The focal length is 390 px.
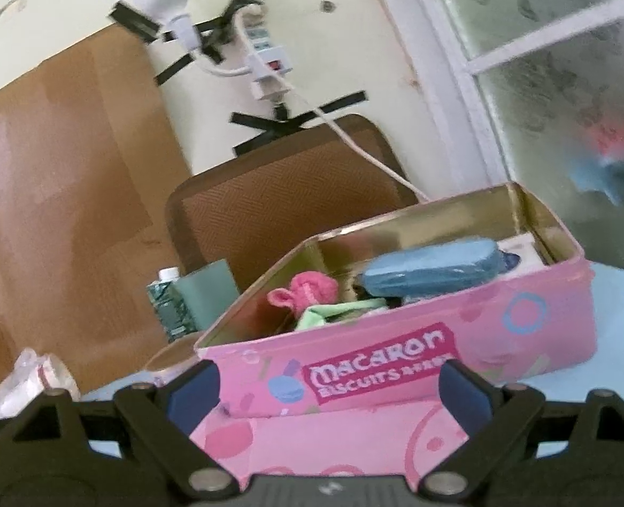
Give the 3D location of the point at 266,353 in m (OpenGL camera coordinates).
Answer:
(-0.033, -0.070, -0.271)

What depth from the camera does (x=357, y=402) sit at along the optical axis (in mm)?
262

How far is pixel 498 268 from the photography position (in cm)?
32.0

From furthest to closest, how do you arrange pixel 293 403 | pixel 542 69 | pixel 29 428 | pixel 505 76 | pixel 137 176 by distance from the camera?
pixel 137 176
pixel 505 76
pixel 542 69
pixel 293 403
pixel 29 428

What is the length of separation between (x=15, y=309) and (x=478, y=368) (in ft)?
2.328

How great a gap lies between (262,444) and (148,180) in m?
0.450

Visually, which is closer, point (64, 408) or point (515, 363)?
point (64, 408)

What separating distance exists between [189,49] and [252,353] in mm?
432

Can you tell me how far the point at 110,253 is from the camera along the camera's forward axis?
0.575 meters

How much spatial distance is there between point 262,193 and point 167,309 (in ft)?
0.714

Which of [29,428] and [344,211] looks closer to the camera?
[29,428]

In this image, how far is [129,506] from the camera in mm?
46

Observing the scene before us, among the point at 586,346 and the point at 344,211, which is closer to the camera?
the point at 586,346

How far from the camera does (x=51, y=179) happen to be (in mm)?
533

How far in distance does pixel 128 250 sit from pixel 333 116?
38.7 centimetres

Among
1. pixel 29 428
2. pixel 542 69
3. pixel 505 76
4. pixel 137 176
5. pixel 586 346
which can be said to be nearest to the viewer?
pixel 29 428

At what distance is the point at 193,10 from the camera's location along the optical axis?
553 mm

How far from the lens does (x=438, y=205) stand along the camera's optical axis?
495 mm

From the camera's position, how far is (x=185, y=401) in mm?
103

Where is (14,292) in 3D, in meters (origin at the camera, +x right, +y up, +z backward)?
(-0.522, -0.061, -0.550)

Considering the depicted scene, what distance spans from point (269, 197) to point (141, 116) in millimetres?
238

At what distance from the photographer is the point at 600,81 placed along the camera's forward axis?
330 mm

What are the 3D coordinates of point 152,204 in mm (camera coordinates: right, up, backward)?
(-246, 77, -578)
